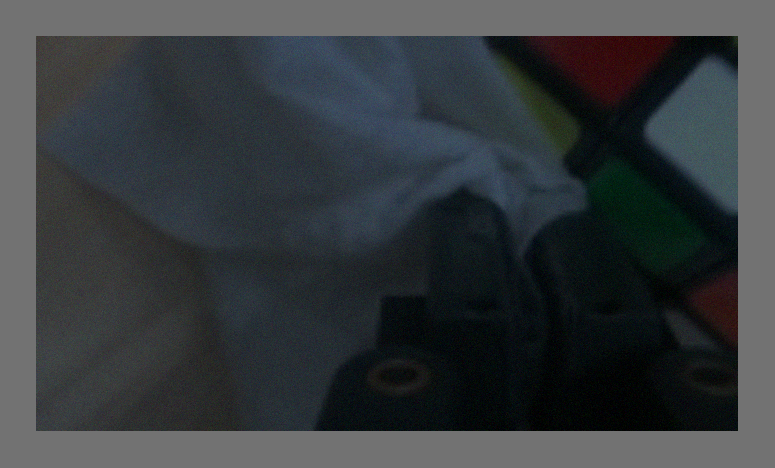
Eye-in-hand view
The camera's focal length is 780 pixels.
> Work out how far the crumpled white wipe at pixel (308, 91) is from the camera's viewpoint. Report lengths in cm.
8.6 cm
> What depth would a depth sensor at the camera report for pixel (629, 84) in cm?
8.9 cm
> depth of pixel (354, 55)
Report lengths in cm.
8.7 cm
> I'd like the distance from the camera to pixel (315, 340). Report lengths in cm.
10.1 cm
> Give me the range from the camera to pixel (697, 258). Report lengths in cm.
8.8 cm
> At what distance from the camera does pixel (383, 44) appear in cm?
8.7 cm
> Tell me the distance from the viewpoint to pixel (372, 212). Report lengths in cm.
8.9 cm
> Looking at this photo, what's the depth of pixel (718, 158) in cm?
8.5 cm
